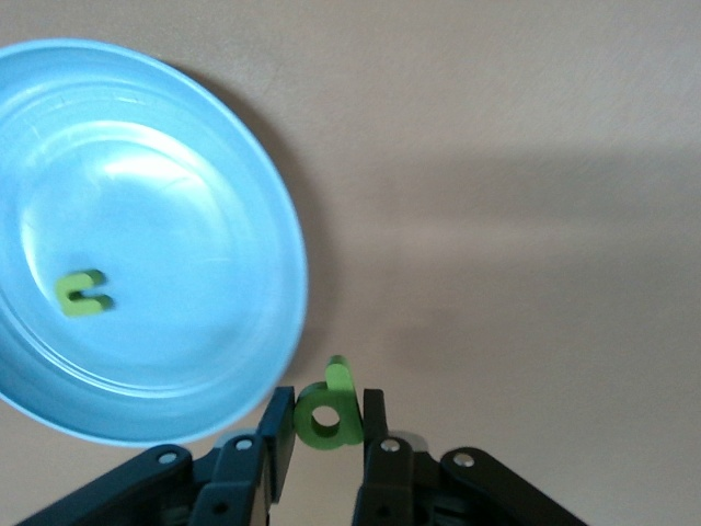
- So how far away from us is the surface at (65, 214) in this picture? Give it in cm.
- about 21.7 centimetres
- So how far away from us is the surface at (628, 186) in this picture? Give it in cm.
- about 20.1 centimetres
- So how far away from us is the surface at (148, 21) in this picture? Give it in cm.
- about 19.4 centimetres
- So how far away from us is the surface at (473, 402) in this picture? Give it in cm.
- about 23.8 centimetres
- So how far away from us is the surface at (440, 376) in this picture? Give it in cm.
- about 23.4 centimetres
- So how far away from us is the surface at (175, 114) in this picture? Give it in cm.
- about 19.7 centimetres
